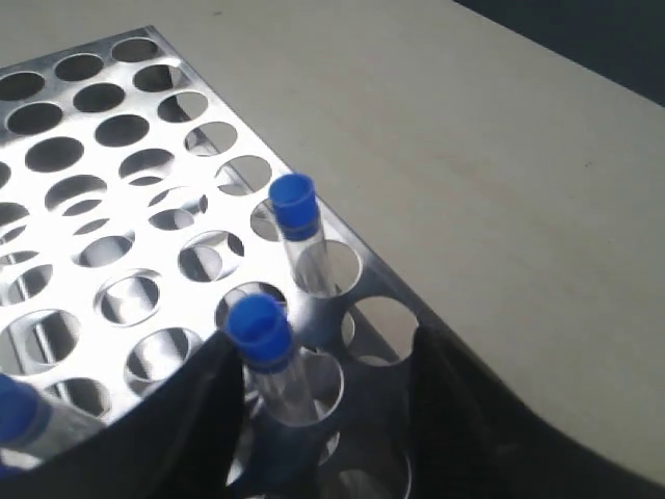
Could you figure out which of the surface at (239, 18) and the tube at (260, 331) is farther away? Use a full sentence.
Given the surface at (239, 18) and the tube at (260, 331), the farther one from the lens is the surface at (239, 18).
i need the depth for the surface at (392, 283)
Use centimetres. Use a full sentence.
The camera sees the surface at (392, 283) at a depth of 15.1 cm.
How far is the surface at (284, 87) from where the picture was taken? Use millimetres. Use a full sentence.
From the viewpoint of this photo, the surface at (284, 87) is 384 mm away.
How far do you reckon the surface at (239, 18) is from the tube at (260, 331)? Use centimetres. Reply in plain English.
Straight-line distance, the surface at (239, 18) to the tube at (260, 331): 41.8 cm.
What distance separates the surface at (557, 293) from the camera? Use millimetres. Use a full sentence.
The camera is separated from the surface at (557, 293) by 258 mm.
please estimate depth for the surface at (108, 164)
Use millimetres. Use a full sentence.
The surface at (108, 164) appears at a camera distance of 192 mm.
